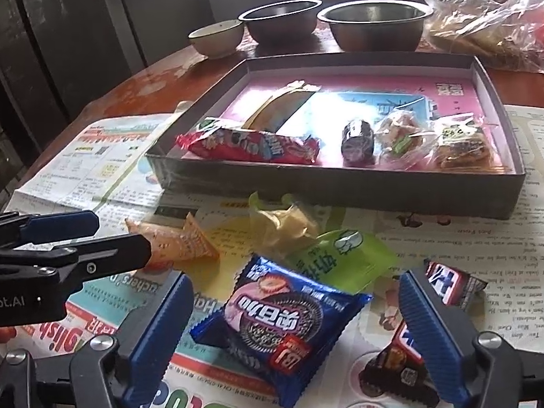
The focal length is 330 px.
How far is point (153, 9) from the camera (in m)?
0.966
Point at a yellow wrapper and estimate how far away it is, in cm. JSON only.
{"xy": [282, 222], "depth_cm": 19.9}
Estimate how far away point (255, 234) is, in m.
0.209
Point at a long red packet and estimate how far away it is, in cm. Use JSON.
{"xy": [249, 143], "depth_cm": 25.0}
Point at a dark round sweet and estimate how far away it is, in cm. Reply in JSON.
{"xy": [359, 140], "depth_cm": 24.5}
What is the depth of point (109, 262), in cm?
13.6
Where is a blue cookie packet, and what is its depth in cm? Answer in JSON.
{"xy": [282, 317], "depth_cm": 15.6}
